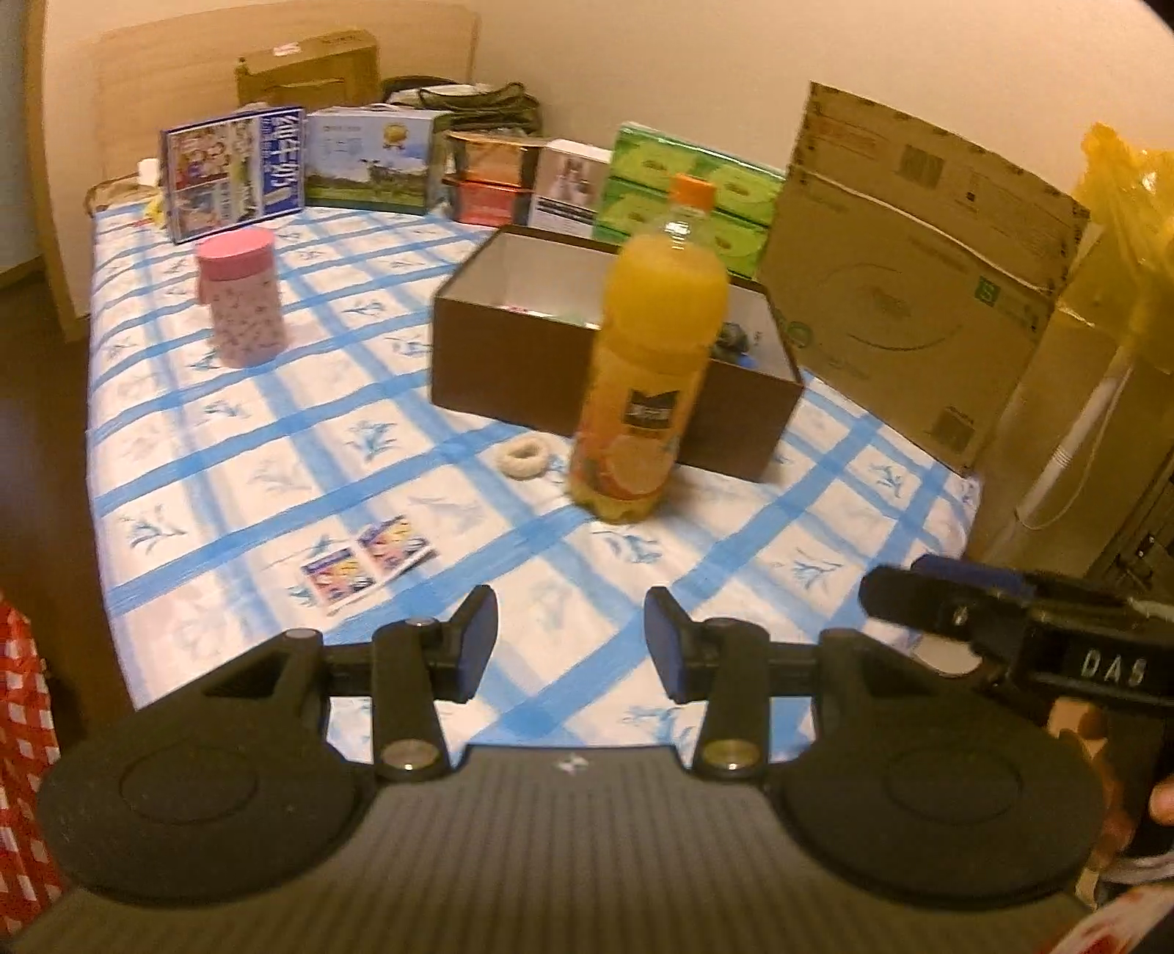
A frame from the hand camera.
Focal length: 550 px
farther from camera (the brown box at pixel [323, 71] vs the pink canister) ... brown box
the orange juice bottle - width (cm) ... 8
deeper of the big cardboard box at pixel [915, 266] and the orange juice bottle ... big cardboard box
